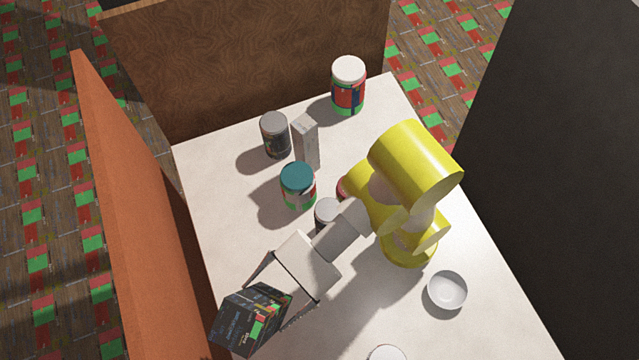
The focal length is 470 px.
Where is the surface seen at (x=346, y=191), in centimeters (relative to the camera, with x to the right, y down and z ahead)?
(4.7, 2.0, 80.3)

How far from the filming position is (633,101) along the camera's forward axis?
3.288 ft

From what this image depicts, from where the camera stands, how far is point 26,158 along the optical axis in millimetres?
2105

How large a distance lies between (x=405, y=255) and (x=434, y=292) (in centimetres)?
9.8

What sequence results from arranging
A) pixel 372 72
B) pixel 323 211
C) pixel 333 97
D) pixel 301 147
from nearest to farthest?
pixel 323 211 → pixel 301 147 → pixel 333 97 → pixel 372 72

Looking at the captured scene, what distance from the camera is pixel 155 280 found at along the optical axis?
0.806 meters

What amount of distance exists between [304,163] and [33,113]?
5.849ft

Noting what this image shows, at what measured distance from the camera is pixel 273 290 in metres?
0.899

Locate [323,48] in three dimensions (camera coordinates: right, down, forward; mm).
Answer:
(10, -334, 1200)

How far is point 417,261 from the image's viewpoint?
100.3 centimetres

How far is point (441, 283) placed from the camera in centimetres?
101.0

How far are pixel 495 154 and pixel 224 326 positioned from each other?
120.8 cm

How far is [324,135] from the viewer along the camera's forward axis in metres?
1.198

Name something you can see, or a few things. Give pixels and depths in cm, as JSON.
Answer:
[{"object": "box", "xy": [249, 318], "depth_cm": 71.4}, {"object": "bowl", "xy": [448, 288], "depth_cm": 100.5}, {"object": "can", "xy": [275, 135], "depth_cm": 106.6}]

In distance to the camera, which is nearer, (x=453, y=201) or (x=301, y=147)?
(x=301, y=147)

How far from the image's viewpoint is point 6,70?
234.5cm

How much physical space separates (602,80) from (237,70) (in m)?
0.840

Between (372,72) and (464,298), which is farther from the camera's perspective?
(372,72)
